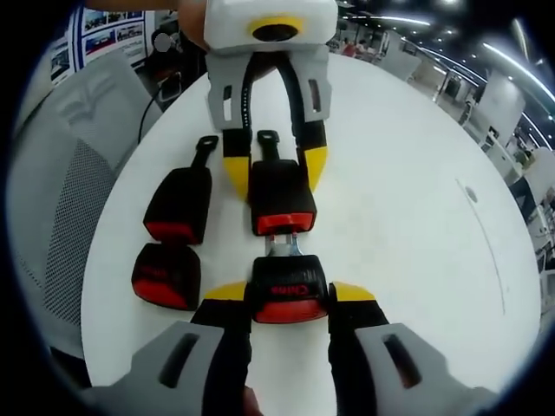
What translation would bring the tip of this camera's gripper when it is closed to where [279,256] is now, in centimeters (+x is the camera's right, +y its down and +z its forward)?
(-0.7, -2.4, 1.5)

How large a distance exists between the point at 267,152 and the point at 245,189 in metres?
0.068

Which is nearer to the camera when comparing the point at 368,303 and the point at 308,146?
the point at 368,303

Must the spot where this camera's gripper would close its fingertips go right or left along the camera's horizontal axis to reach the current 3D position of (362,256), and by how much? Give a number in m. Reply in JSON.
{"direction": "right", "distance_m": 0.070}

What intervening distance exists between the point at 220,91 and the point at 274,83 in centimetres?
37.0

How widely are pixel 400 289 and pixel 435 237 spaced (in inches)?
4.14

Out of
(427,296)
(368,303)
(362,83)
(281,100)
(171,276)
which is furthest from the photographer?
(362,83)

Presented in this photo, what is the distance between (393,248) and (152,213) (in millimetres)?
228

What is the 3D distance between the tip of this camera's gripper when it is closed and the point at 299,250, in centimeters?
3.7

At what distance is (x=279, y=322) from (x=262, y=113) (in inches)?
12.15

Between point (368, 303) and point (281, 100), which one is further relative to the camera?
point (281, 100)

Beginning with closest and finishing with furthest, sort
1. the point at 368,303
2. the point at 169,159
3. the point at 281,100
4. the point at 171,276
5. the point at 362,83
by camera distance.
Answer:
the point at 368,303
the point at 171,276
the point at 169,159
the point at 281,100
the point at 362,83

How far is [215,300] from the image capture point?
0.273ft

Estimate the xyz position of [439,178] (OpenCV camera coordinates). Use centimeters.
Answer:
(28.8, -5.4, 24.7)

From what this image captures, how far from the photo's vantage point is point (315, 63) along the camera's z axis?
102mm

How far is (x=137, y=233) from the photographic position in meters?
0.144

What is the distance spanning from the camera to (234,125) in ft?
0.412

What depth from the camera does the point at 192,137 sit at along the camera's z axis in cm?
24.1

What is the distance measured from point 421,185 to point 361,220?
155 millimetres

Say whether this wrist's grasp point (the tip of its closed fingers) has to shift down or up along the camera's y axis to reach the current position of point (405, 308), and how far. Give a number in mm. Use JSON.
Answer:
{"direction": "down", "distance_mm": 34}

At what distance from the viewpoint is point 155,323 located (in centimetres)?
10.0

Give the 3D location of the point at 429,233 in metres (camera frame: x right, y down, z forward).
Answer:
(0.191, 0.033, 0.183)

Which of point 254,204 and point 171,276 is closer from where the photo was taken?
point 171,276

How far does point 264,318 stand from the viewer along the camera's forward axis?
0.339ft

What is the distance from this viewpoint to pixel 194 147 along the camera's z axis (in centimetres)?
22.6

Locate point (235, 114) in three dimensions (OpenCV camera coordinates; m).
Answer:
(-0.035, -0.069, 0.121)

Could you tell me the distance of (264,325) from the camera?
117 mm
